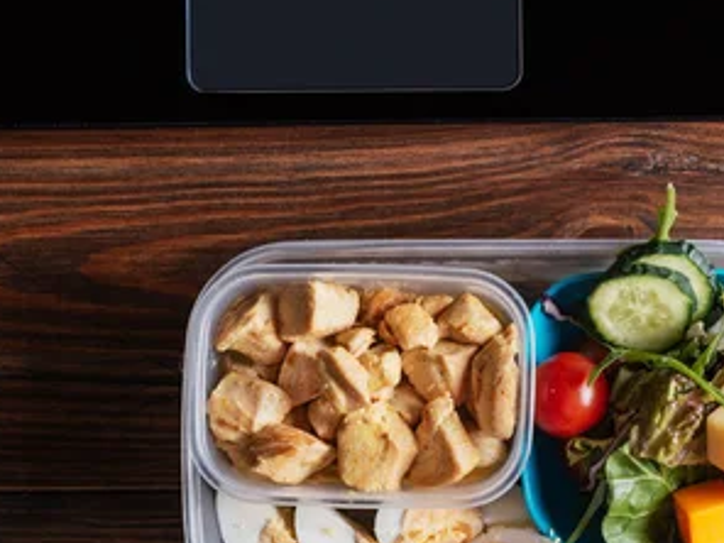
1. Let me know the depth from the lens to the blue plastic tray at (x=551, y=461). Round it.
26 inches from the camera.
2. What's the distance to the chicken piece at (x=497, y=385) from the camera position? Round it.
Somewhere near 25 inches.
